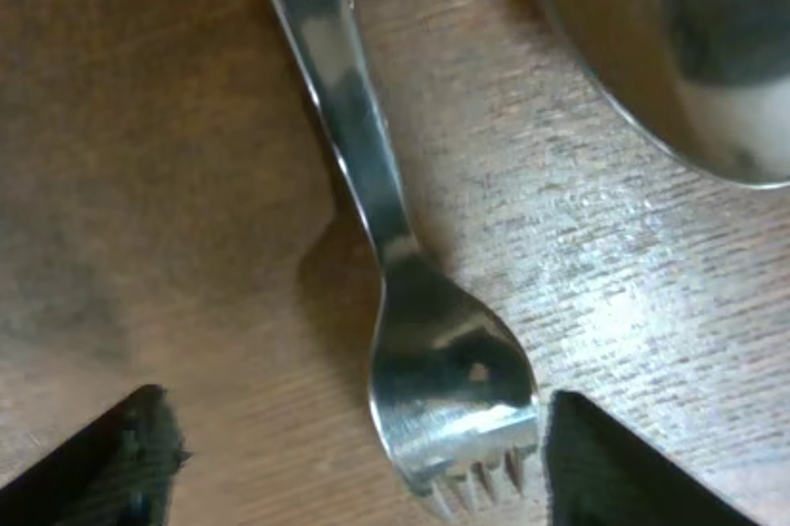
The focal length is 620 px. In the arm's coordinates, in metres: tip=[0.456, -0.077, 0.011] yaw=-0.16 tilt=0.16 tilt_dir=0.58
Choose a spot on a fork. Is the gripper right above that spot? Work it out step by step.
Fork: pixel (452, 381)
Where the gripper would land: (344, 357)
Gap right in the picture ~ 0.016 m
Gap up in the picture ~ 0.003 m
Picture right, in the arm's axes = (cos(yaw), sin(yaw)) = (cos(-0.16), sin(-0.16)) = (0.987, -0.159)
Picture up, in the arm's axes = (-sin(yaw), cos(yaw)) = (0.159, 0.987)
Move = gap right * picture right + gap up * picture up = 0.016 * (0.987, -0.159) + 0.003 * (0.159, 0.987) = (0.016, 0.000) m
New position = tip + move = (0.456, -0.077) + (0.016, 0.000) = (0.472, -0.077) m
Length of the move = sqrt(0.016**2 + 0.000**2) = 0.016 m
Lined up (within 0.02 m)? 0.016 < 0.02, so yes
